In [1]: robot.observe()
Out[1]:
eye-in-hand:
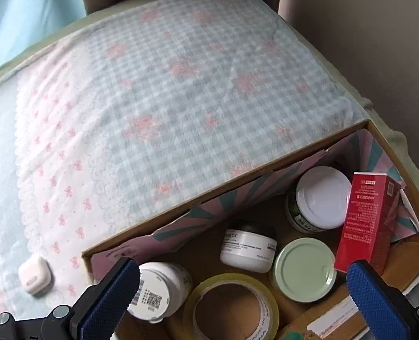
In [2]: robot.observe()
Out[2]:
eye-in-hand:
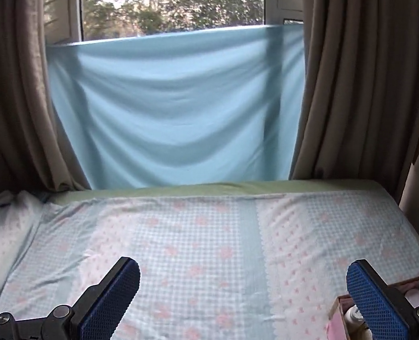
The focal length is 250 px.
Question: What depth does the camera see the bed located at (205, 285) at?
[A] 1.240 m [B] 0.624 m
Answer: B

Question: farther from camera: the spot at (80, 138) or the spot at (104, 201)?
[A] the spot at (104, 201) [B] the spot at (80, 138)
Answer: B

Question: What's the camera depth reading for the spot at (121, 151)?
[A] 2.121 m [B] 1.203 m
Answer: B

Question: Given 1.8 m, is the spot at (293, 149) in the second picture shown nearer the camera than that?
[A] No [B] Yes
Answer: B

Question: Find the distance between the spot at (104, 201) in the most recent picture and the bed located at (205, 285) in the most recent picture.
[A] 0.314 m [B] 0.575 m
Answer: B

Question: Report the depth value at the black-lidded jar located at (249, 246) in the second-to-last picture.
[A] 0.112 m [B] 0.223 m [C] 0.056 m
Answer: B

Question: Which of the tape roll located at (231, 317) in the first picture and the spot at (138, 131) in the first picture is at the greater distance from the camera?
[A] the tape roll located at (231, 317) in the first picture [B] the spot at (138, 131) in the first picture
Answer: B

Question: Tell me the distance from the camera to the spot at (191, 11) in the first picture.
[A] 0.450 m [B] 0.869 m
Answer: A

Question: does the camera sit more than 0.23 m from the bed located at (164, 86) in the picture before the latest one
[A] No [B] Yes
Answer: B

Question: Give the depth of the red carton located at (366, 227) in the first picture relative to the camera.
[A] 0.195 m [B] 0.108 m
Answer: A

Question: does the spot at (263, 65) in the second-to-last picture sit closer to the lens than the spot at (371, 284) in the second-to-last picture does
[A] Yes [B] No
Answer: B

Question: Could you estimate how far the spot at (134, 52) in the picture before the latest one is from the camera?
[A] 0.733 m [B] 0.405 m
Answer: B

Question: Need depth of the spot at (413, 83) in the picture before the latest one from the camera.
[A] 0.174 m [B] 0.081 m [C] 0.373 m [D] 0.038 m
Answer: C

